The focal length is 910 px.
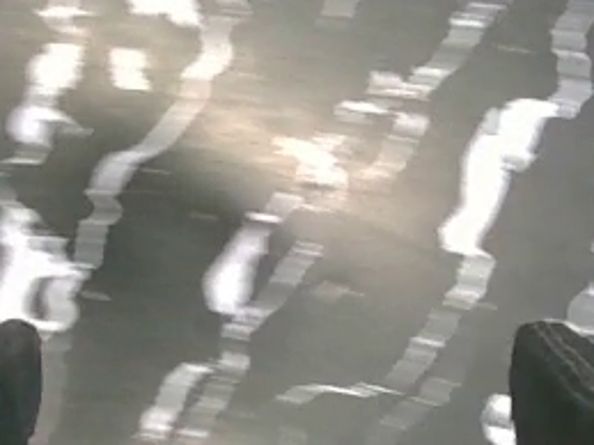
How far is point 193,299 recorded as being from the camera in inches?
10.27

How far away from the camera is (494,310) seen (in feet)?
0.913

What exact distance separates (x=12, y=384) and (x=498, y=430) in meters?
0.187

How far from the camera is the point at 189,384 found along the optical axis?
0.864 feet

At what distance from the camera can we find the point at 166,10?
25.1 centimetres

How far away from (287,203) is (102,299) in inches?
2.34

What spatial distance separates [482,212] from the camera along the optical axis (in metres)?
0.274

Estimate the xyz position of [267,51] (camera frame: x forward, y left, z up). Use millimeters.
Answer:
(257, 8, 48)

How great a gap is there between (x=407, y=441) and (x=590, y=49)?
0.133 metres

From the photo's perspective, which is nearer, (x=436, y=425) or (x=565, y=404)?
(x=565, y=404)

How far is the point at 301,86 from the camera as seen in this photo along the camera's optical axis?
26.0 cm

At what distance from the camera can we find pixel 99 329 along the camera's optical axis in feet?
0.844

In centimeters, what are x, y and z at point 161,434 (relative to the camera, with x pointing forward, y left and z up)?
(26.3, 3.9, -6.2)

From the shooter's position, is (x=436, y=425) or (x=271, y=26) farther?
(x=436, y=425)

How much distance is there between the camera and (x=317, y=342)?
0.269 metres

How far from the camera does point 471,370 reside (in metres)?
0.279

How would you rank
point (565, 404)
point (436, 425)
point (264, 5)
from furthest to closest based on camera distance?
1. point (436, 425)
2. point (264, 5)
3. point (565, 404)

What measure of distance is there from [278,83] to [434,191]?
57 millimetres

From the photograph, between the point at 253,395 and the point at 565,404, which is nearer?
the point at 565,404

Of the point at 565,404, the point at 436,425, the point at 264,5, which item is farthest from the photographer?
the point at 436,425

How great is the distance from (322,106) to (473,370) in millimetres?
94

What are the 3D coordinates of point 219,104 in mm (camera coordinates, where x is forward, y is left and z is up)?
(257, 22, 33)

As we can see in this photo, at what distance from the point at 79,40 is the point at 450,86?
10.7 centimetres
